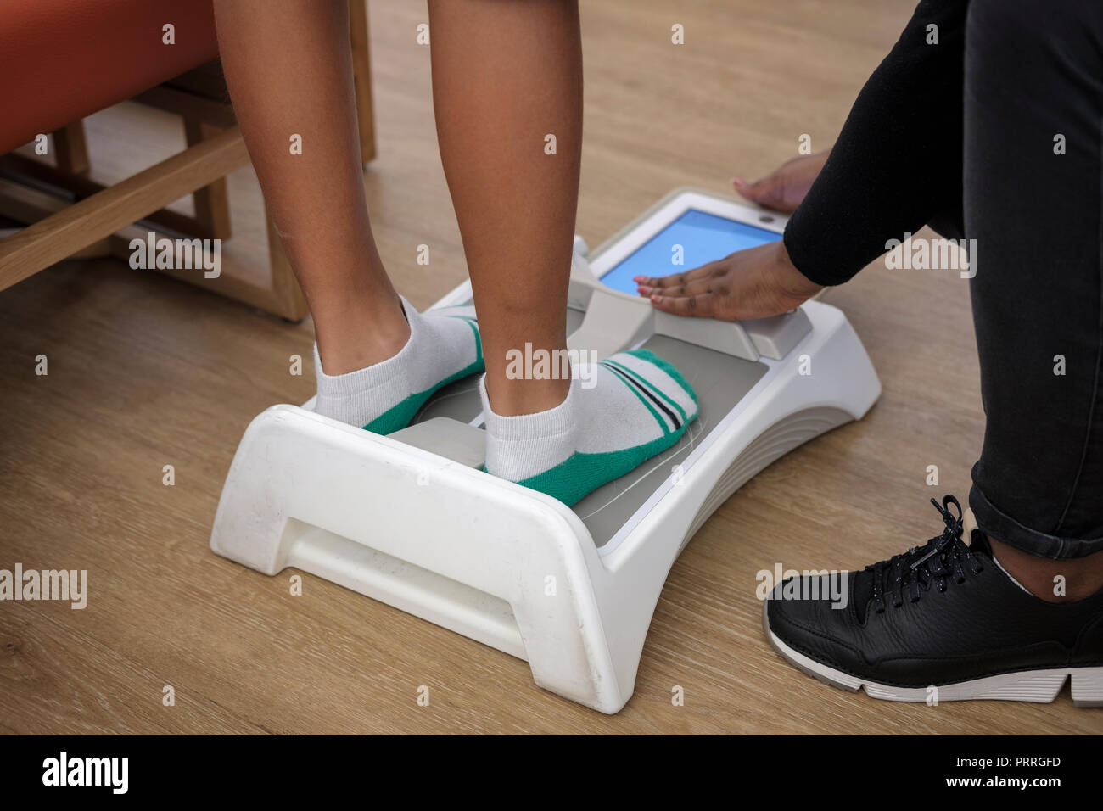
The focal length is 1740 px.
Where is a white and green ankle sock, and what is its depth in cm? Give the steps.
Pixel: (594, 427)
Endpoints: (488, 472), (691, 388)
Span in pixels = √((691 - 488)² + (472 - 388)²) = 220 px
Real span ≈ 17.3 cm
Depth = focal length × real span / span in pixels = 1740 × 17.3 / 220 = 136.8 cm
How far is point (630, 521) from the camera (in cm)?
135.4
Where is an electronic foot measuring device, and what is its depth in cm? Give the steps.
Pixel: (530, 536)
Endpoints: (243, 564), (850, 332)
Span in pixels = √((850 - 243)² + (564 - 332)²) = 650 px
Real span ≈ 51.4 cm
Depth = focal length × real span / span in pixels = 1740 × 51.4 / 650 = 137.6 cm
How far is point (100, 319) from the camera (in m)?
1.750
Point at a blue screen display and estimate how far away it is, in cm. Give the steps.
Pixel: (691, 242)
Endpoints: (601, 277), (780, 235)
Span in pixels = √((780 - 601)² + (277 - 235)²) = 184 px
Real span ≈ 18.4 cm
Depth = focal length × real span / span in pixels = 1740 × 18.4 / 184 = 174.0 cm
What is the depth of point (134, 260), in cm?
182.4
